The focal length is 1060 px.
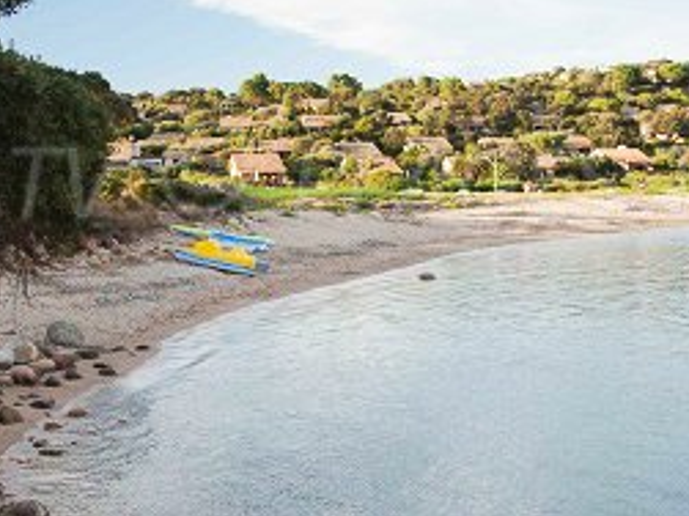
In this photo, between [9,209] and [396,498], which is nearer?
[9,209]

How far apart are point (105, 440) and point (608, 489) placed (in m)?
9.88

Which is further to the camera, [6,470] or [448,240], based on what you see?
[448,240]

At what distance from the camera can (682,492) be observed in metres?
20.1

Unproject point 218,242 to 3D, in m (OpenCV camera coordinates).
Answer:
(-6.26, -0.76, 51.85)

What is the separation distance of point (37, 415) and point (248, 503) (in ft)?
23.2

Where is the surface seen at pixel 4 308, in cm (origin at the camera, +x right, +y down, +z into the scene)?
(-1061, 158, 3244)

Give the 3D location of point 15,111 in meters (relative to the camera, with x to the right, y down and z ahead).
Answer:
(-4.10, -1.83, 12.91)

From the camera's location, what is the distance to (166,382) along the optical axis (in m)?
27.3

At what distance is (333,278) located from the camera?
52843mm

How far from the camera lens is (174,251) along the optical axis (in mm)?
50560

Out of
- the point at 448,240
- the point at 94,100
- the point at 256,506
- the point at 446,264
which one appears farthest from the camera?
the point at 448,240

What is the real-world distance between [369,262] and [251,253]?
9.64 meters

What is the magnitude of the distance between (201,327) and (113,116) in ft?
72.7

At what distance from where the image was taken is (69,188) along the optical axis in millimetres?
13528

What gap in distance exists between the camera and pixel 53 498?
17716mm

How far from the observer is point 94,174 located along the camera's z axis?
14.2 m

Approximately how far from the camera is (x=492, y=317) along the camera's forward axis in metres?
41.5

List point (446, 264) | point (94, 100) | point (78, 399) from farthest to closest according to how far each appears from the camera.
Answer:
1. point (446, 264)
2. point (78, 399)
3. point (94, 100)

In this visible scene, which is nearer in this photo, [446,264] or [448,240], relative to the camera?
[446,264]

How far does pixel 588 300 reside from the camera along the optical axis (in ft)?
152

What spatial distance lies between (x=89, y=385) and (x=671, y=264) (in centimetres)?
4234

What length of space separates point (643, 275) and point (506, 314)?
15.9 m
